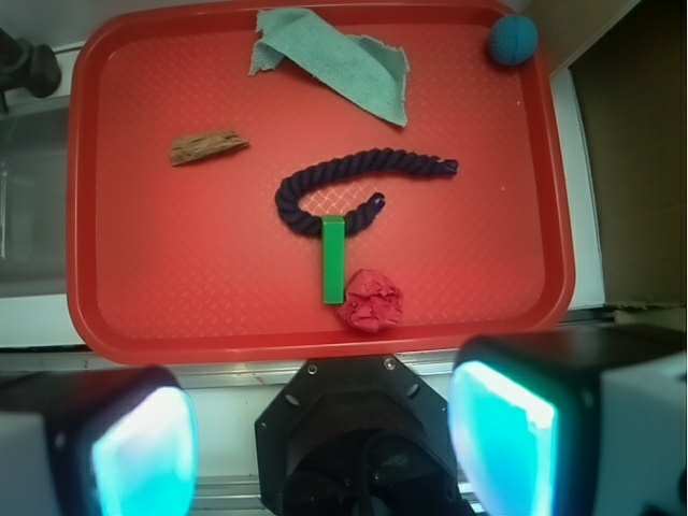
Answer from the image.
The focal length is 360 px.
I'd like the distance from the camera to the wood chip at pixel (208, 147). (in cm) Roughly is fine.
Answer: 28
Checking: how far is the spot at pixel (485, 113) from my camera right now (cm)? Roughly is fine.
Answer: 30
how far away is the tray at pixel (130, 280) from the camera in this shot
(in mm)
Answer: 284
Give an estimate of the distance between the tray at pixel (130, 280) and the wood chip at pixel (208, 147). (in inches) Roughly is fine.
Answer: 5
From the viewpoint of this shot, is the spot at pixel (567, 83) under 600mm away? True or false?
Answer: True.
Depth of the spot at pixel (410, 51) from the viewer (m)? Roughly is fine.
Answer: 0.30
